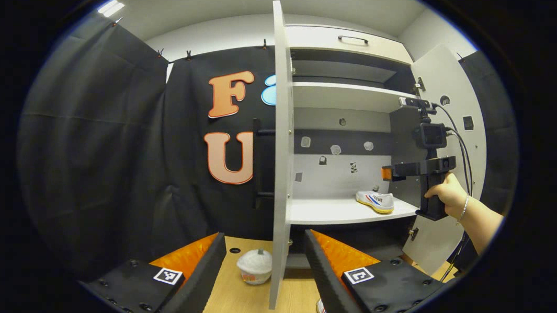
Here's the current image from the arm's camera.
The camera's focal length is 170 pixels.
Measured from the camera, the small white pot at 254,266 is 494mm away.
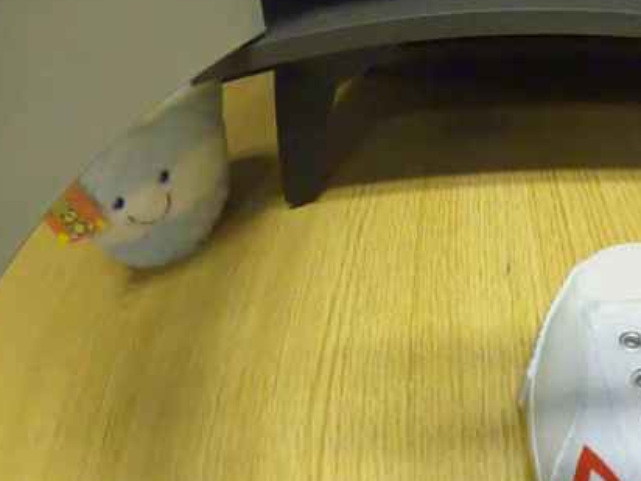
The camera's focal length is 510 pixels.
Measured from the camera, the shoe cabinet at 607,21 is 185mm away.
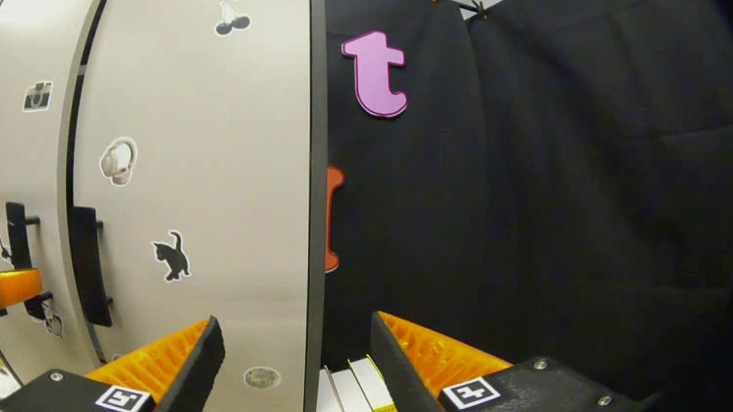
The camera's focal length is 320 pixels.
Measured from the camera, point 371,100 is 774mm away.
